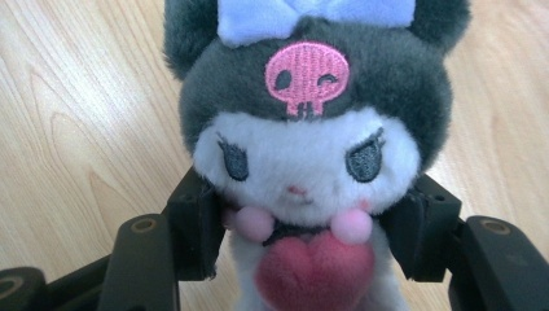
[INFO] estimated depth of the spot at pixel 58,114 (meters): 0.17
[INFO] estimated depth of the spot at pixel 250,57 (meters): 0.06
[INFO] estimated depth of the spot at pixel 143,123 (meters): 0.17
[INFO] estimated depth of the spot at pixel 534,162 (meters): 0.17
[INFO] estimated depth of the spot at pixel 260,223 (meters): 0.08
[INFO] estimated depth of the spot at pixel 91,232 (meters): 0.18
